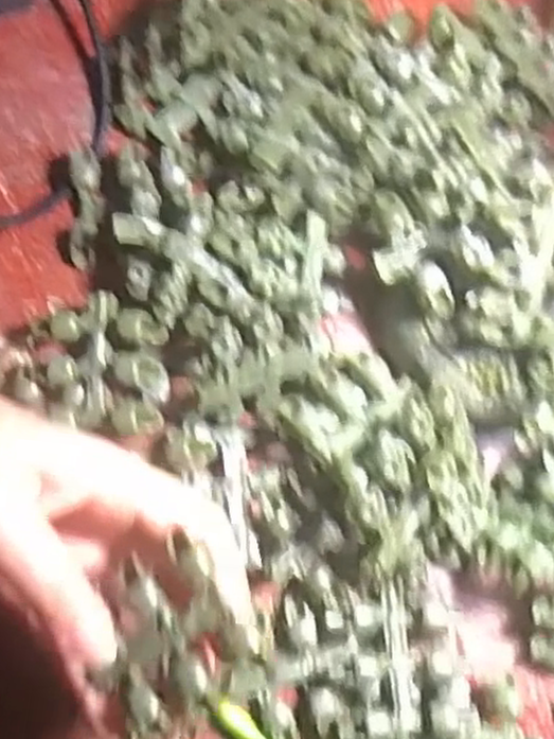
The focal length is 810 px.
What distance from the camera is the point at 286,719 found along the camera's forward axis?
333 millimetres

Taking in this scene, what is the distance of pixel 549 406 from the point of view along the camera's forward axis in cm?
33.7

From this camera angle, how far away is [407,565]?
13.51 inches

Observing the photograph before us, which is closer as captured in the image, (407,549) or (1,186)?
(407,549)

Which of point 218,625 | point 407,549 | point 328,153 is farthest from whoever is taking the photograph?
point 328,153

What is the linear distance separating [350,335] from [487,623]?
142 millimetres

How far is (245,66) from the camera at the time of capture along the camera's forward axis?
0.38m

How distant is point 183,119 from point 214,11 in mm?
50

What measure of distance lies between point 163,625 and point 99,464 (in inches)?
2.26

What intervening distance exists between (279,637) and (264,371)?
113mm

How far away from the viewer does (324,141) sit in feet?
1.21

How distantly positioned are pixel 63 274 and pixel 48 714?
19.5cm

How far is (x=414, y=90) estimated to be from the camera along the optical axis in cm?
37.5

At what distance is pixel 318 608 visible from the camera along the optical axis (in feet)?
1.11

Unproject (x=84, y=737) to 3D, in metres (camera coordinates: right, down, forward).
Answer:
(-0.081, 0.154, 0.328)

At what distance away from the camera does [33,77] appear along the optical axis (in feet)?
1.29

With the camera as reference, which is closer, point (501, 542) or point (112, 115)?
point (501, 542)

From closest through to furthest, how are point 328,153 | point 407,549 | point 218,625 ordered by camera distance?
point 218,625 → point 407,549 → point 328,153

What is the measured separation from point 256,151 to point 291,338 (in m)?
0.08

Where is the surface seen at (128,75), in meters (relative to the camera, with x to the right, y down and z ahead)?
(-0.071, -0.139, 0.384)

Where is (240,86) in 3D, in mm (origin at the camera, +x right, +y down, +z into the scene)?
(-18, -132, 383)

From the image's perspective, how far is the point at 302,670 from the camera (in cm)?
34.2

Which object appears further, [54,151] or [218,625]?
[54,151]
